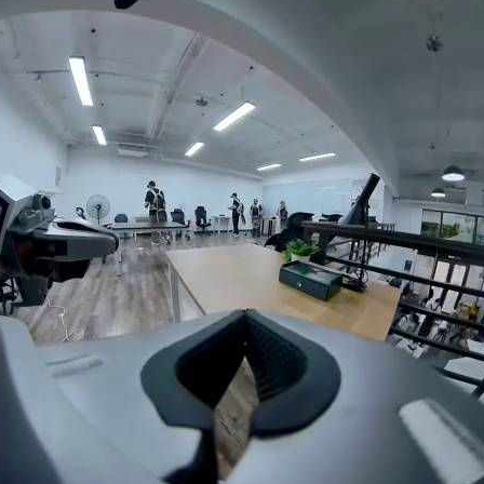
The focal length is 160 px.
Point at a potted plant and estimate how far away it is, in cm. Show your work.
Position in the image: (299, 251)
Opposite edges: (286, 249), (315, 251)
Span in the image = sqrt((315 - 286)^2 + (251 - 249)^2) = 29 px
True span: about 16.2 cm
Depth = focal length * true span / span in the image = 160 * 16.2 / 29 = 89.4 cm
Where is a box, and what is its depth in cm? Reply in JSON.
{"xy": [306, 278], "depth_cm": 63.8}
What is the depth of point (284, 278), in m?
0.724
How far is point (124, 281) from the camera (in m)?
2.067
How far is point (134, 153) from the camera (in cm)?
464.1
